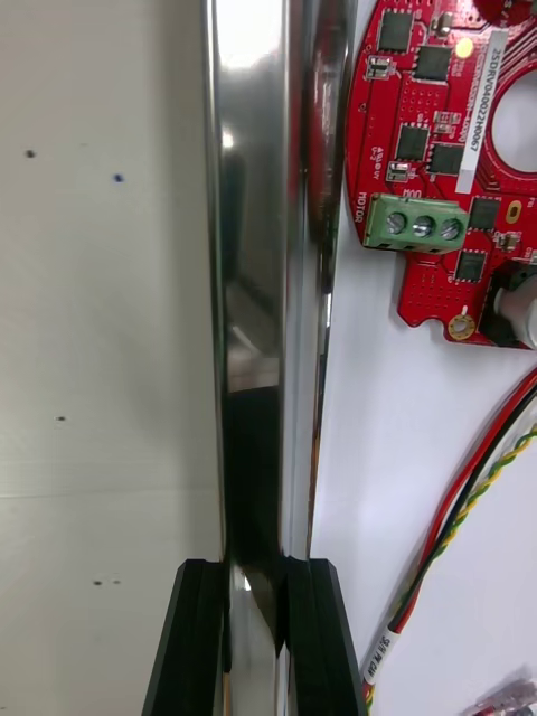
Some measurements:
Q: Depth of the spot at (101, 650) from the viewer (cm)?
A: 16 centimeters
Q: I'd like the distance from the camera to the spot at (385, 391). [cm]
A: 13 centimeters
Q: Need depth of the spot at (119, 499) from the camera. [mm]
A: 135 millimeters
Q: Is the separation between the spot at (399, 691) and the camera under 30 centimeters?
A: yes
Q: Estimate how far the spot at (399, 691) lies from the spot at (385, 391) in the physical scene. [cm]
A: 14 centimeters
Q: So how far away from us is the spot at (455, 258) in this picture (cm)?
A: 12 centimeters
